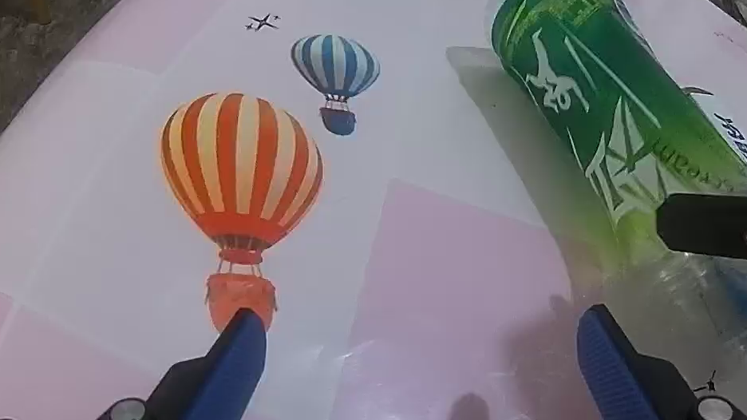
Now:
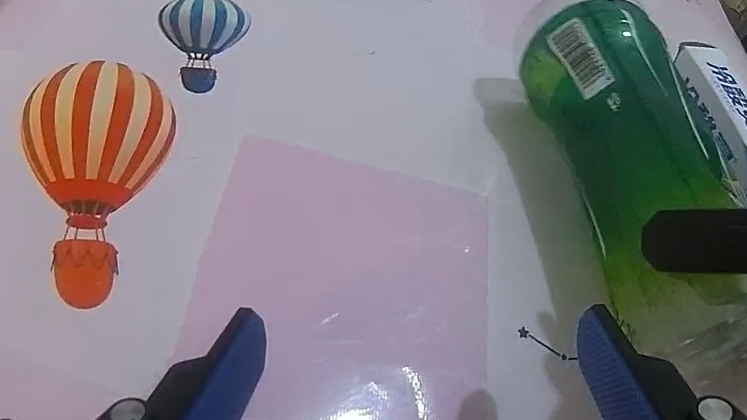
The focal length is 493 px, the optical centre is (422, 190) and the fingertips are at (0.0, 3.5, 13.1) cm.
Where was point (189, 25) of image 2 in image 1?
[322, 65]
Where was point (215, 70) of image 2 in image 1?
[353, 113]
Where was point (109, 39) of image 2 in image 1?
[243, 71]
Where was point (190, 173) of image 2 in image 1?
[340, 215]
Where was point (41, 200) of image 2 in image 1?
[186, 228]
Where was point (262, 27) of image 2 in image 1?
[390, 72]
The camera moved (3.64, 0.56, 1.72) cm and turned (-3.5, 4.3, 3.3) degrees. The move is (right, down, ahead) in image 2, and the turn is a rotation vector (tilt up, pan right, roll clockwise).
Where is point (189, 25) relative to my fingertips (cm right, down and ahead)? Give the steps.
Match in image 1: (322, 65)
Lens distortion: too large to triangulate
Depth by eye ≈ 18.6 cm
Right of the camera ≈ -10.0 cm
Down from the camera ≈ -7.1 cm
Offset = (right, down, depth) − fingertips = (-10.0, -7.1, 18.6) − (0.0, 3.5, 13.1) = (-10.0, -10.6, 5.5) cm
Between the fingers? no
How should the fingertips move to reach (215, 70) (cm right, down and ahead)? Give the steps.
Match in image 1: (353, 113)
Lens distortion: too large to triangulate
Depth by eye ≈ 17.8 cm
Right of the camera ≈ -8.2 cm
Down from the camera ≈ -4.7 cm
Offset = (right, down, depth) − fingertips = (-8.2, -4.7, 17.8) − (0.0, 3.5, 13.1) = (-8.2, -8.2, 4.7) cm
Between the fingers? no
